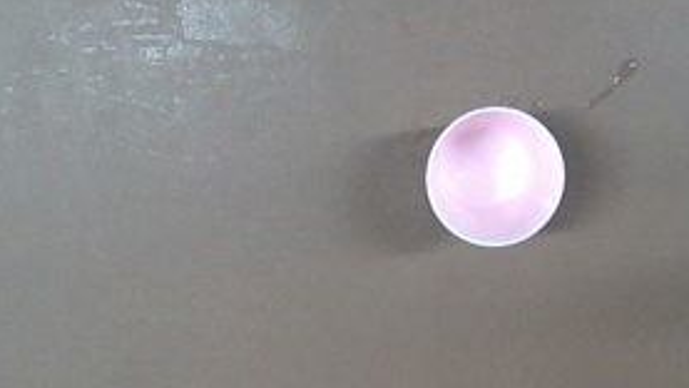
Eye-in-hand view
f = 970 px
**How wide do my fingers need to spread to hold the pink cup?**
About 7.8 centimetres.

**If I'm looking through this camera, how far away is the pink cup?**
About 57.2 centimetres.

